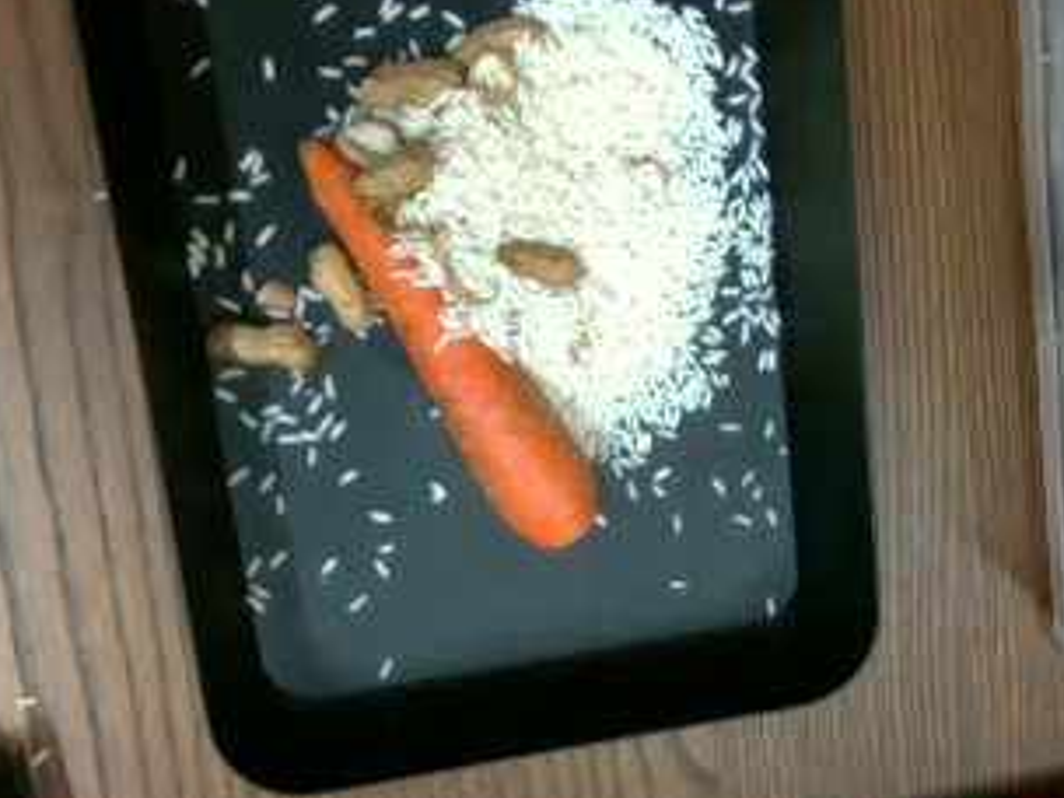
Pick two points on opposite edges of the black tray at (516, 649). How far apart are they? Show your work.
True size: about 20.6 cm
Edges: (130, 292), (853, 245)
Size in pixels = sqrt((853 - 130)^2 + (292 - 245)^2) = 725 px
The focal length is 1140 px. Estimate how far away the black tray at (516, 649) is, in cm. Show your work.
Distance from the camera = focal length * true size / size in pixels = 1140 * 20.6 / 725 = 32.4 cm
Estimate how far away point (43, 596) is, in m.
0.318
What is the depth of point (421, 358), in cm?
30.5
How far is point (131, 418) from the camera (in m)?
0.313
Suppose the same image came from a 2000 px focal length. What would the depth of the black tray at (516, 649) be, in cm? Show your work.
Distance from the camera = focal length * true size / size in pixels = 2000 * 20.6 / 725 = 56.8 cm
